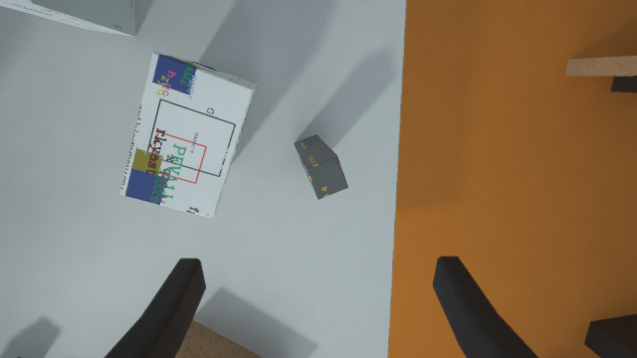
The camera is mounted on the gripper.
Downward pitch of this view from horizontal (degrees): 70 degrees
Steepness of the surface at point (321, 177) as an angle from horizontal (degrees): 0 degrees
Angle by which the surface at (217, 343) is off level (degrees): 90 degrees
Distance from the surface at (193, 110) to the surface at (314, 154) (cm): 10 centimetres
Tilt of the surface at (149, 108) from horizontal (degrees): 0 degrees
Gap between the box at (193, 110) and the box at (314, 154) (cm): 5 centimetres
